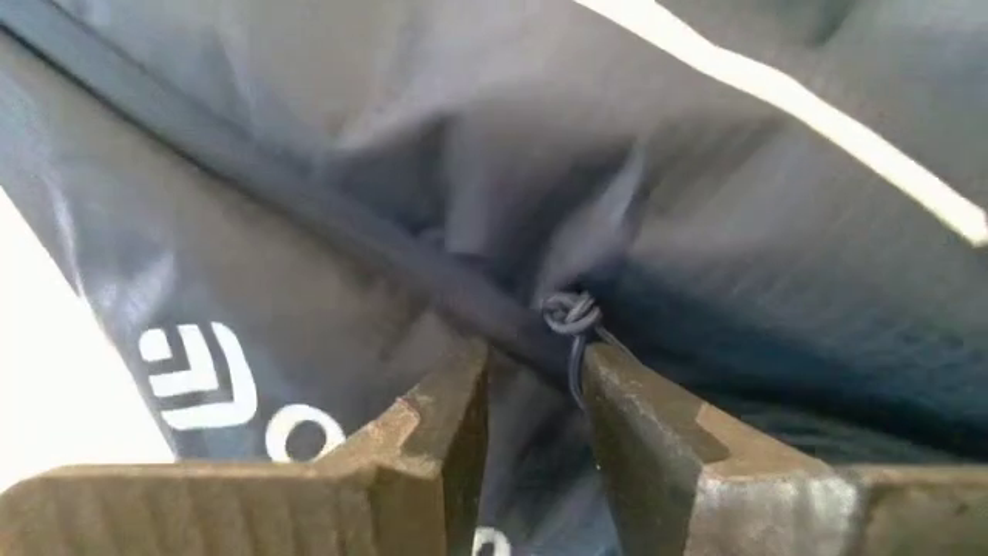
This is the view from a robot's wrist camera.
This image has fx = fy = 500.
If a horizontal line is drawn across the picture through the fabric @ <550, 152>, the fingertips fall below it.
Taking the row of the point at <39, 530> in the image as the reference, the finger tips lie above it.
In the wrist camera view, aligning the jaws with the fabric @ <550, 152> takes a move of 1 mm to the right and 44 mm up.
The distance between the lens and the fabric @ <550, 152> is 99 mm.
